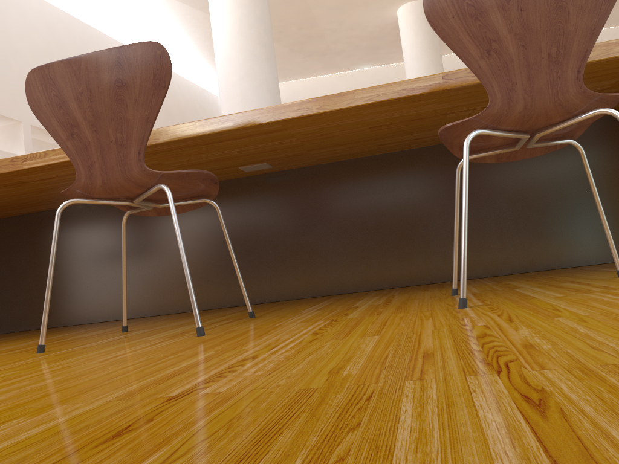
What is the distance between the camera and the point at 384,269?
220 centimetres

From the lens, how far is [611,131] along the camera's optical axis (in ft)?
6.71

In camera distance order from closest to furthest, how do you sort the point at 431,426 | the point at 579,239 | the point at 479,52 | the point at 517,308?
1. the point at 431,426
2. the point at 517,308
3. the point at 479,52
4. the point at 579,239

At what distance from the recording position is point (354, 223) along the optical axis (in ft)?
7.35

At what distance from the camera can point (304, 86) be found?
810 cm

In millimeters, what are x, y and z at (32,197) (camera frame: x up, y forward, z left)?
(144, 2215, 1142)

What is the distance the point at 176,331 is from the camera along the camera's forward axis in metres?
1.40

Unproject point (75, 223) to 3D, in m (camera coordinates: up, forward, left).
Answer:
(0.04, 2.52, 1.10)

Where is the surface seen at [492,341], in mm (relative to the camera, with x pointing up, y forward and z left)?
(-131, 639, -219)

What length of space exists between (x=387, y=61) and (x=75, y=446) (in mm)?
7884

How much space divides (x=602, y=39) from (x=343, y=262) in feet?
22.5

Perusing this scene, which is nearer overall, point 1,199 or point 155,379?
point 155,379

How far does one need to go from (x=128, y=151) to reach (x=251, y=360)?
2.44 feet

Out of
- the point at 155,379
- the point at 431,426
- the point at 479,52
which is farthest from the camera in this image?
the point at 479,52

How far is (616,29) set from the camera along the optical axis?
7.20 meters

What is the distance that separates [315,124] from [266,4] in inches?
97.6

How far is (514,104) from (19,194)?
1.89 meters

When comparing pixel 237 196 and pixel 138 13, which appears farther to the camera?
pixel 138 13

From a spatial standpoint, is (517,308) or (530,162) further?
(530,162)

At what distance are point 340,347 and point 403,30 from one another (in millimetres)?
6036

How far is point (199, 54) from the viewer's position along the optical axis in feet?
22.6

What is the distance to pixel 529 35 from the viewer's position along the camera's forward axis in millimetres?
1074

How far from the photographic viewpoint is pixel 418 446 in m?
0.31
